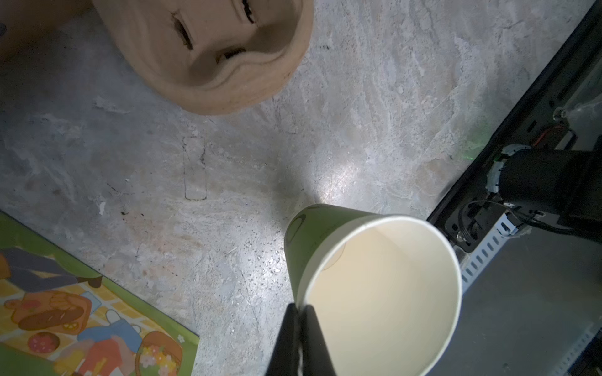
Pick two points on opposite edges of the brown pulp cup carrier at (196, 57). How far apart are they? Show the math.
Physical size ≈ 8.9 cm
Edges: (125, 57), (302, 57)
Apparent size = 302 - 125 = 177 px
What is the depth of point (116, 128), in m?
0.171
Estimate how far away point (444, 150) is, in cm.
24.7
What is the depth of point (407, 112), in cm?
22.6
